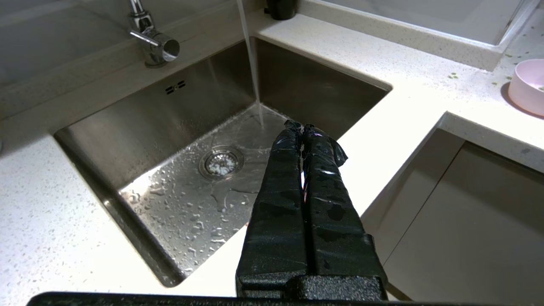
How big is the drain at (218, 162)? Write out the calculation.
Real size ≈ 11.1 cm
Opposite edges: (199, 162), (243, 162)
Apparent size = 243 − 199 = 44 px
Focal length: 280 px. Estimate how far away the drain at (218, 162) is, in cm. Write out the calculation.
Depth = focal length × real size / apparent size = 280 × 11.1 / 44 = 70.6 cm
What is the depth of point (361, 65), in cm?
57.4
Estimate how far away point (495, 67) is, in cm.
54.6
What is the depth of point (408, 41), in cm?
61.6
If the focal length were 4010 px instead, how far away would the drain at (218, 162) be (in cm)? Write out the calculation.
Depth = focal length × real size / apparent size = 4010 × 11.1 / 44 = 1011.6 cm
